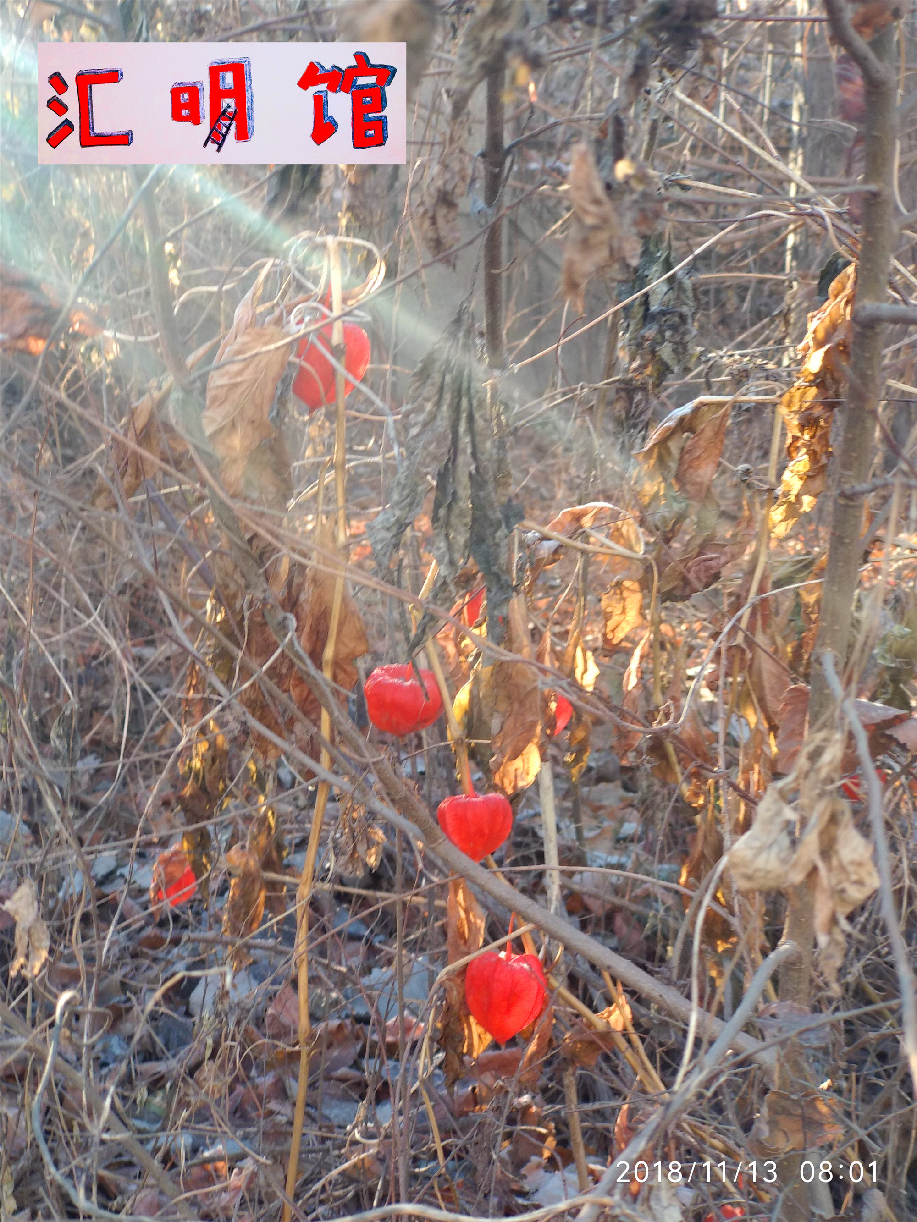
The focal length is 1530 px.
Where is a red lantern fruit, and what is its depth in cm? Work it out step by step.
Location: (505, 991)
Opposite edges: (505, 951), (505, 1041)
Size in pixels = 1041 - 951 = 90 px
True size: about 5.0 cm
Distance = focal length * true size / size in pixels = 1530 * 5.0 / 90 = 85.0 cm
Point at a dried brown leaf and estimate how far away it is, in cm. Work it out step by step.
Location: (813, 404)
Opposite edges: (781, 538), (847, 266)
Size in pixels = sqrt((847 - 781)^2 + (538 - 266)^2) = 280 px
True size: about 15.7 cm
Distance = focal length * true size / size in pixels = 1530 * 15.7 / 280 = 85.8 cm
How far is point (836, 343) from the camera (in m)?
0.842
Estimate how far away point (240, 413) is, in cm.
85.5
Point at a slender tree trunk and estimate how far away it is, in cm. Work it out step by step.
Location: (845, 505)
Opposite edges: (785, 1215), (879, 34)
Size in pixels = sqrt((879 - 785)^2 + (1215 - 34)^2) = 1185 px
True size: about 58.4 cm
Distance = focal length * true size / size in pixels = 1530 * 58.4 / 1185 = 75.4 cm
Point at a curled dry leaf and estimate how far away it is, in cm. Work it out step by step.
Location: (455, 472)
Opposite edges: (457, 313), (494, 643)
Size in pixels = sqrt((494 - 457)^2 + (643 - 313)^2) = 332 px
True size: about 18.0 cm
Distance = focal length * true size / size in pixels = 1530 * 18.0 / 332 = 83.0 cm
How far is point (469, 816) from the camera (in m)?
0.880
